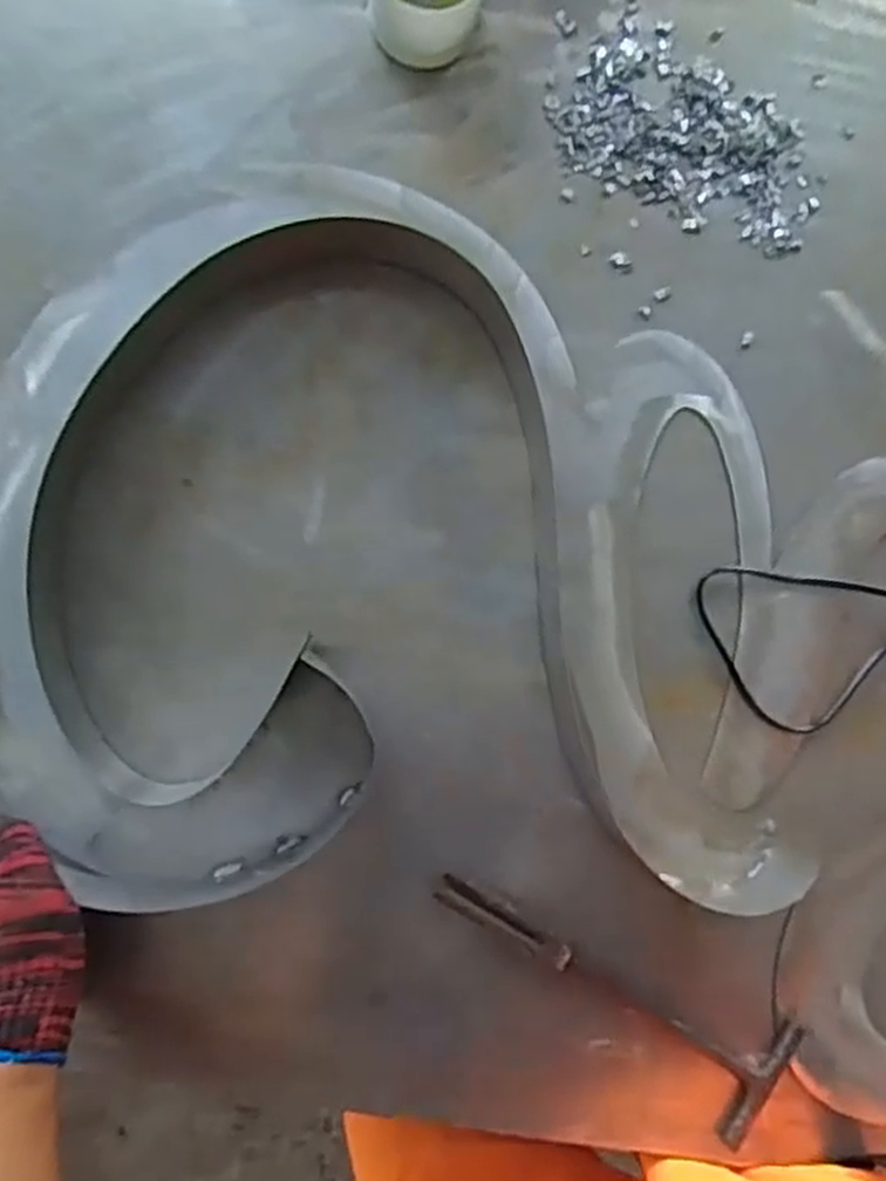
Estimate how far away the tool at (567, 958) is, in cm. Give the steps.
Opposite edges: (432, 893), (785, 1070)
True size across the view ≈ 21.9 cm
Size in pixels = sqrt((785 - 432)^2 + (1070 - 893)^2) = 395 px
Focal length ≈ 900 px
Depth = focal length * true size / size in pixels = 900 * 21.9 / 395 = 49.9 cm
